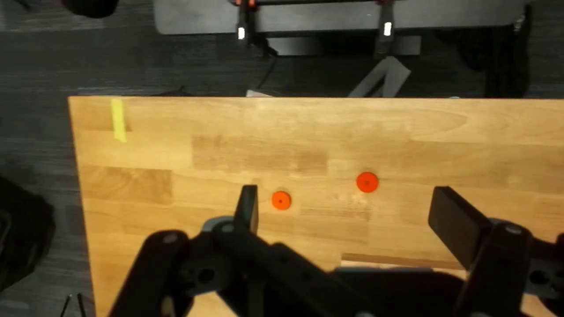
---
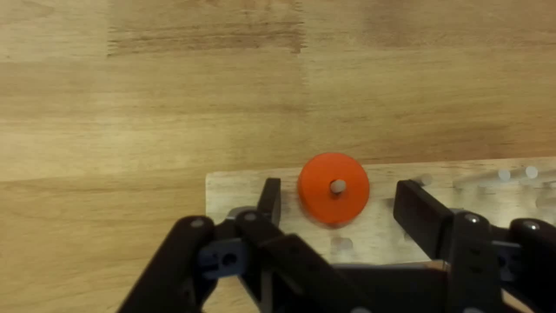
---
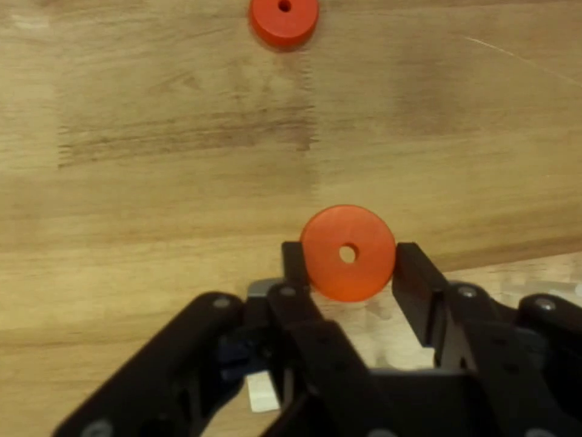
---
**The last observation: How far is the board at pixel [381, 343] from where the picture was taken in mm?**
234 millimeters

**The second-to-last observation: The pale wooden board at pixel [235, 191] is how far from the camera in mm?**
199 millimeters

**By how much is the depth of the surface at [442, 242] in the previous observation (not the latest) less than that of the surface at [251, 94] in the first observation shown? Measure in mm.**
892 millimeters

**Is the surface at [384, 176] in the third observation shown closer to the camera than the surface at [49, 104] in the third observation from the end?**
yep

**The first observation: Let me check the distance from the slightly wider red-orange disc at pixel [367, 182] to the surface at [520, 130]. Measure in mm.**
252 millimeters

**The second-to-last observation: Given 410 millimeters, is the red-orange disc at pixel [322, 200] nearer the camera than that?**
yep

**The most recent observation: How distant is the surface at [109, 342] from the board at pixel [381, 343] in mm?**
139 millimeters

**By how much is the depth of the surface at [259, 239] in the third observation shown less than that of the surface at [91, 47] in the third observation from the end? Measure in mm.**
1258 millimeters

